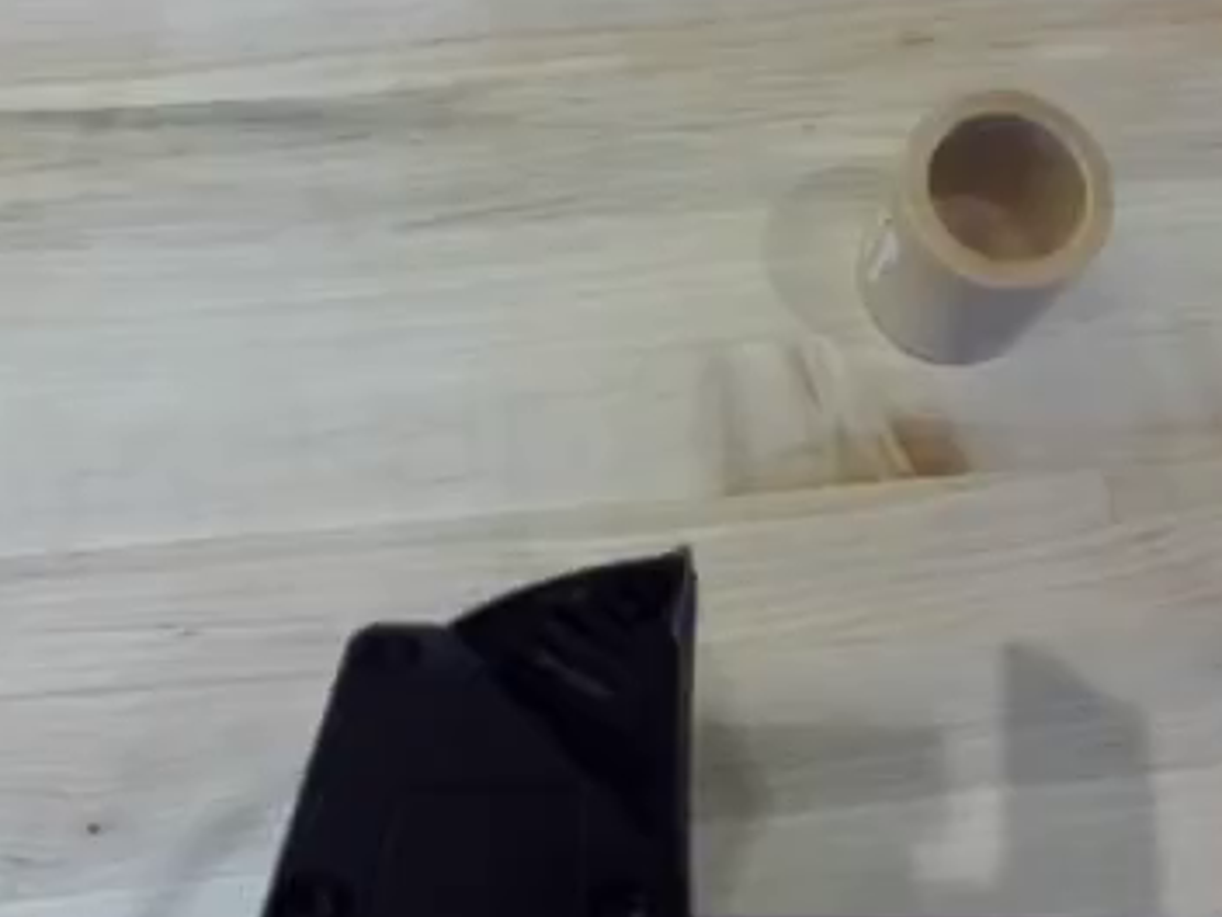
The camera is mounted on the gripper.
Can you tell how far the tan container at pixel 1039,210 is from the camera? Answer in a sentence.
Looking through the camera, the tan container at pixel 1039,210 is about 35.7 cm away.
Give me the longest visible dimension of the tan container at pixel 1039,210. Answer in a sentence.
Physically, the tan container at pixel 1039,210 is about 7.6 cm in length.
Does the width of the tan container at pixel 1039,210 exceed 10 cm?
no
